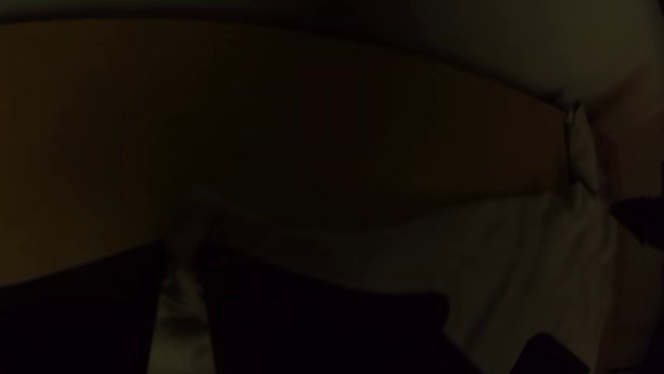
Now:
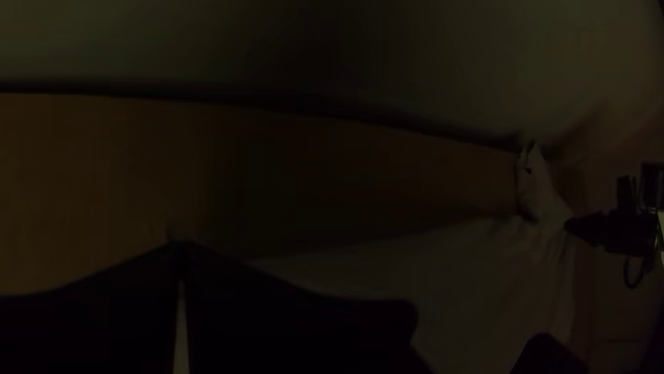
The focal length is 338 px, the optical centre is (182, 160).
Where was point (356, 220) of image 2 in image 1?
[416, 187]
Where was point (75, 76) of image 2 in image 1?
[24, 0]
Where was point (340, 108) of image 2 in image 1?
[384, 36]
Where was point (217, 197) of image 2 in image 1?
[220, 153]
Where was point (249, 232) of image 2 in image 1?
[269, 206]
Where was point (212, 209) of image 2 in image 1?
[212, 172]
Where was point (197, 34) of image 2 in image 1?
out of view
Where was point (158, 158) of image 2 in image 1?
[131, 97]
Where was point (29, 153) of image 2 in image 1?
out of view
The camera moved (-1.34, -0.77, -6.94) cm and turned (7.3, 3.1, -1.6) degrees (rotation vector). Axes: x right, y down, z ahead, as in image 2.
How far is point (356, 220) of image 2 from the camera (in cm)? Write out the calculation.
In image 1: (416, 187)
Lens distortion: too large to triangulate
Depth ≈ 20.7 cm
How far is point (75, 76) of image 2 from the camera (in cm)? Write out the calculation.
In image 1: (24, 0)
Lens distortion: too large to triangulate
Depth ≈ 22.1 cm
